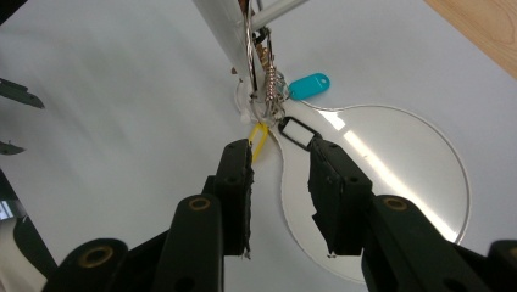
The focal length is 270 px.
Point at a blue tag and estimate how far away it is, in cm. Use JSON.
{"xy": [312, 84], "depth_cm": 27.1}
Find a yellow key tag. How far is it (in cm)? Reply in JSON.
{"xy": [261, 127], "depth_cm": 28.2}
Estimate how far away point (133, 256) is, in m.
0.060
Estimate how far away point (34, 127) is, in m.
0.338
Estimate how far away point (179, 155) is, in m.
0.300
